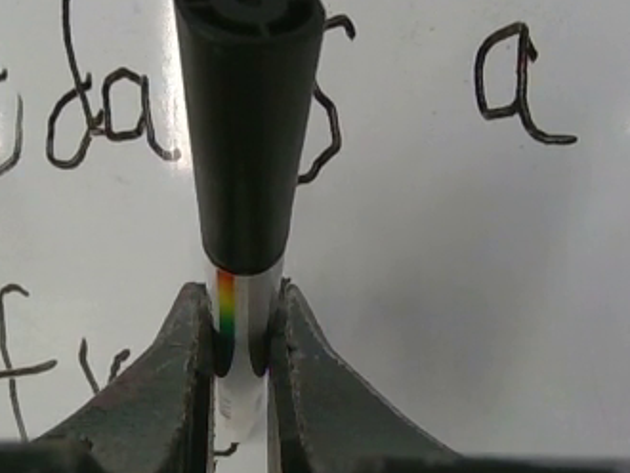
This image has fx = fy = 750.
Tell me if the marker at (247, 100) is farther away than the spot at (443, 300). (yes/no)
Answer: No
Is the spot at (384, 161) nearer the camera than the spot at (348, 382), or is it the reverse?
Answer: spot at (348, 382)
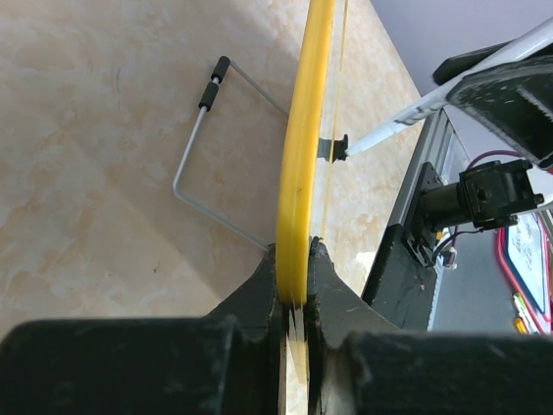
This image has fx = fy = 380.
Tell me if the spot at (240, 22) is farther away than the spot at (190, 66). (yes/no)
Answer: Yes
Is the spot at (295, 232) nearer the camera than the spot at (90, 237), or is it the reverse?
Answer: spot at (295, 232)
